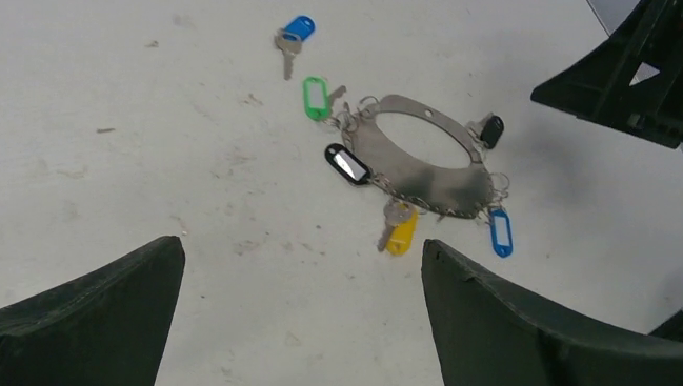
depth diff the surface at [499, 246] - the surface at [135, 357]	34.7 centimeters
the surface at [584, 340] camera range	7.1 centimeters
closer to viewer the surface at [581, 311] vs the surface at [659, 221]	the surface at [581, 311]
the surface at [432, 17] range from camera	54.2 centimeters
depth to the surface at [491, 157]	49.9 centimeters
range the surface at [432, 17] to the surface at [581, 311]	36.2 centimeters
